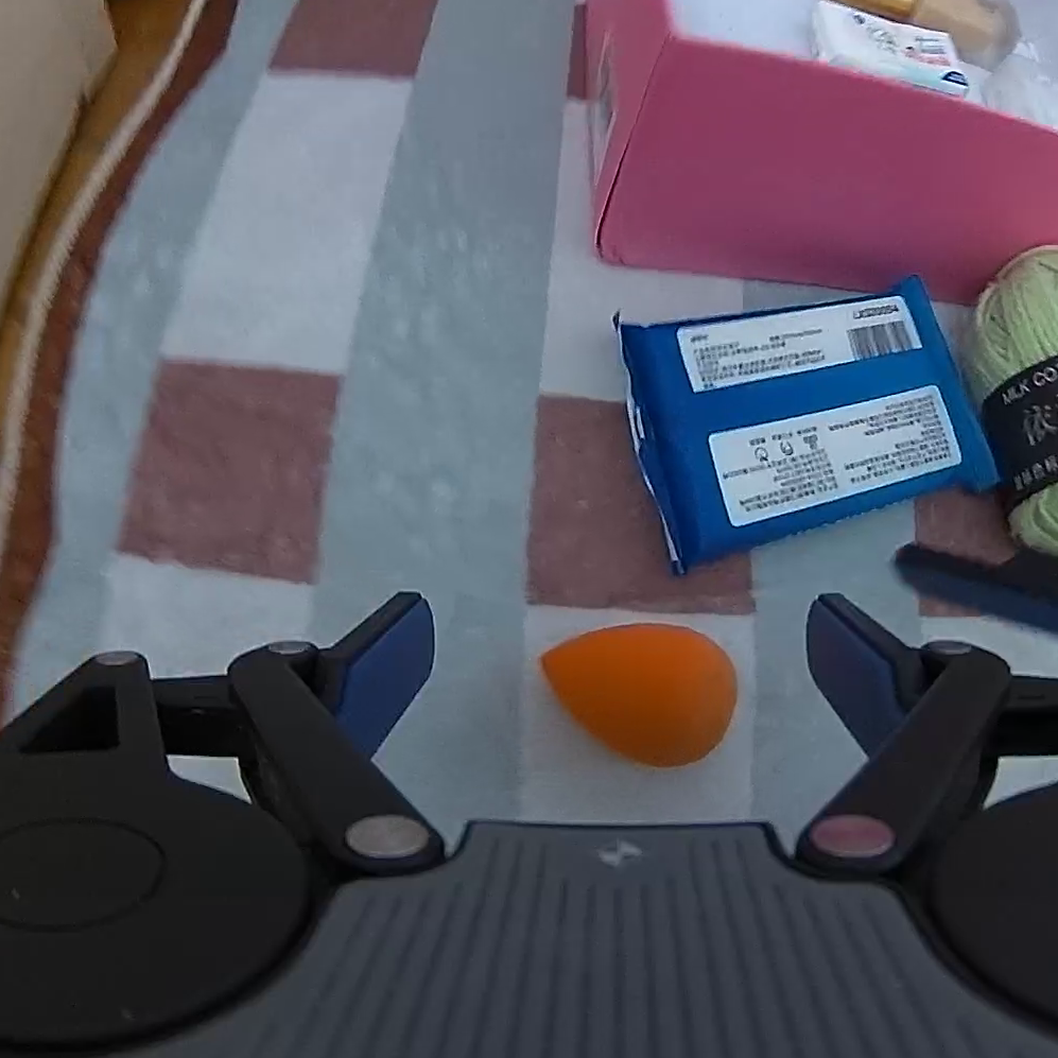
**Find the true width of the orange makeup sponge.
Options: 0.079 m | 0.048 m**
0.048 m

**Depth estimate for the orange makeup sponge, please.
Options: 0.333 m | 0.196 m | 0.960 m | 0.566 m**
0.196 m

